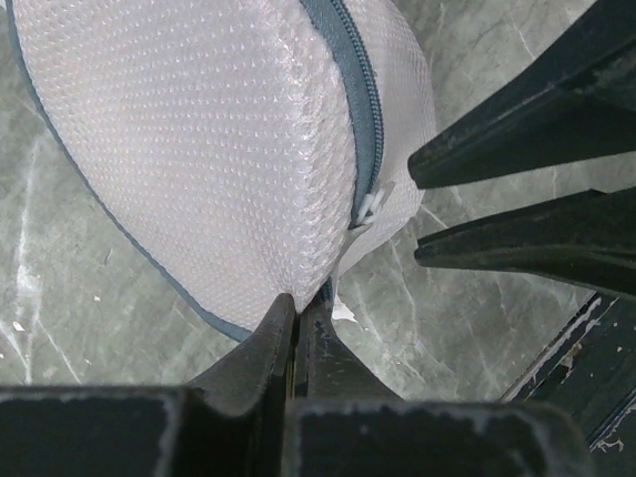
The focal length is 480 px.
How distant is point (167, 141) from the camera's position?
0.504 ft

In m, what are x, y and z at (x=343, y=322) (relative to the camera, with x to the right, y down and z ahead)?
(0.016, 0.051, 0.290)

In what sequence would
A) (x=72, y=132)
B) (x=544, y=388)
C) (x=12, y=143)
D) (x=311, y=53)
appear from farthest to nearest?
(x=544, y=388) > (x=12, y=143) > (x=72, y=132) > (x=311, y=53)

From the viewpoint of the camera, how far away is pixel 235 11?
0.108 meters

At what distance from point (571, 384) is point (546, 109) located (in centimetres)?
25.9

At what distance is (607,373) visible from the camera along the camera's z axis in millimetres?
298

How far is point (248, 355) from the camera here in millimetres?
95

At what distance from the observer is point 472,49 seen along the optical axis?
0.949 feet

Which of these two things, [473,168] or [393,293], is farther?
[393,293]

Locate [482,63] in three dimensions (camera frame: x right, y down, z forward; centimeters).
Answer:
(9.9, -10.6, 29.0)

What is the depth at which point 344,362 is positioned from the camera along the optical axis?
0.091m

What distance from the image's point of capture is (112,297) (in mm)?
282

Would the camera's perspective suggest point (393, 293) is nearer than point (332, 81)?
No

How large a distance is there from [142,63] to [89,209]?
0.536ft

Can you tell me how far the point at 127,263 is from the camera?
28.2 cm

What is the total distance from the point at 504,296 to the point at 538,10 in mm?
176

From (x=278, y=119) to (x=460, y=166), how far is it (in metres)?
0.047
